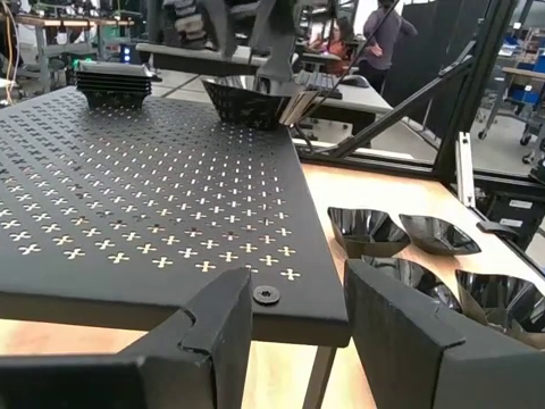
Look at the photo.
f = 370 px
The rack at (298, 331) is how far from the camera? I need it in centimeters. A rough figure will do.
Approximately 12 cm.

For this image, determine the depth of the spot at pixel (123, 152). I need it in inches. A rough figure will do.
Maybe 9 in.

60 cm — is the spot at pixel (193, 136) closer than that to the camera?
Yep.

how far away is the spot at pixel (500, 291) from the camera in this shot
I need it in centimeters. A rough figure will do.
Depth: 38 cm.

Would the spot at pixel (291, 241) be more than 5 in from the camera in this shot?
Yep.

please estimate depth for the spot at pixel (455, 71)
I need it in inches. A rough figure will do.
Close to 28 in.

